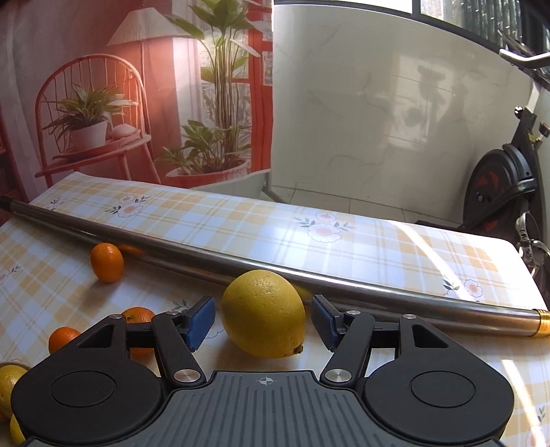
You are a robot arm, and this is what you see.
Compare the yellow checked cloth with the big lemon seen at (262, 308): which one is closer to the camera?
the big lemon
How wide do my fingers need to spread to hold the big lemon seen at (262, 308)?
roughly 5.4 cm
